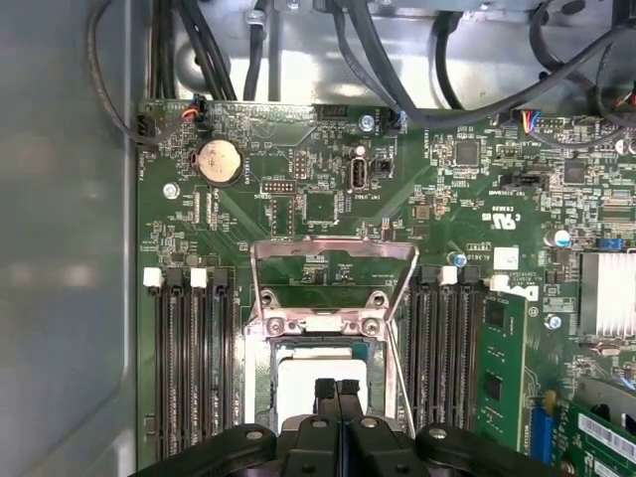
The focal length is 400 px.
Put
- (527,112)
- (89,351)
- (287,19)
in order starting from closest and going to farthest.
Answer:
(89,351) → (527,112) → (287,19)

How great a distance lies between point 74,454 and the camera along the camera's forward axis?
5.57 inches

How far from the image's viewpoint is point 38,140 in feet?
0.390

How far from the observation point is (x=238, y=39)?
0.206 m

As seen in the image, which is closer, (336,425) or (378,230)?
(336,425)

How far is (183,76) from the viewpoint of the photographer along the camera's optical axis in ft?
0.669

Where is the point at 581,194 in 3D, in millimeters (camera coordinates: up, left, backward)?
(25, -139, -203)

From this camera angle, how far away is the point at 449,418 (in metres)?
0.199

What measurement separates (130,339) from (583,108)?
0.874 feet

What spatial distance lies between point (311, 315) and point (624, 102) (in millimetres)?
192

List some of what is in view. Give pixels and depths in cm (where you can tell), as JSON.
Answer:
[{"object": "cpu cover", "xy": [333, 246]}, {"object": "green motherboard", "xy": [319, 189], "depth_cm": 19.5}]

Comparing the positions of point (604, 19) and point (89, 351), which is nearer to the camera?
point (89, 351)

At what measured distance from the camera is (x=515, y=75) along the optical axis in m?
0.212

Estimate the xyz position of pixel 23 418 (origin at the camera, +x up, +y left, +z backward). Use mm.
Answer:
(-52, 86, -114)

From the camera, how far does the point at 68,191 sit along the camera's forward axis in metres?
0.135

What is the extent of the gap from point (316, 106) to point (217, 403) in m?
0.154

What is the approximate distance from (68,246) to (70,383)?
0.049 metres

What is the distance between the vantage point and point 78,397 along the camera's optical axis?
5.67 inches
